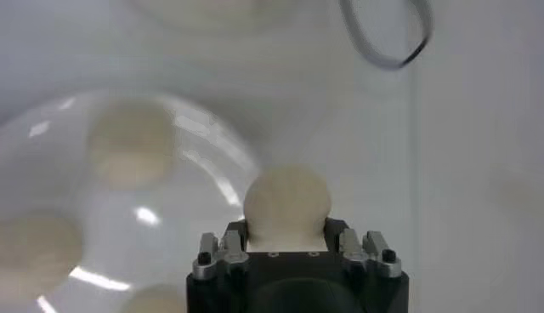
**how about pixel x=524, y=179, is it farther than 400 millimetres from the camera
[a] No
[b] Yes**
b

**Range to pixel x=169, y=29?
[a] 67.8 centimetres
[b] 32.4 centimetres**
b

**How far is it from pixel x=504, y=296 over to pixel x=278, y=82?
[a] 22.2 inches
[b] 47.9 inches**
a

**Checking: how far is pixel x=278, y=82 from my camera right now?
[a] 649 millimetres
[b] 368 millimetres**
b

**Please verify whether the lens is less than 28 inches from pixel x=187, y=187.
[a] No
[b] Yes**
b

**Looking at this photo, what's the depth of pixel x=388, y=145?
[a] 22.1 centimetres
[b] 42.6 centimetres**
b

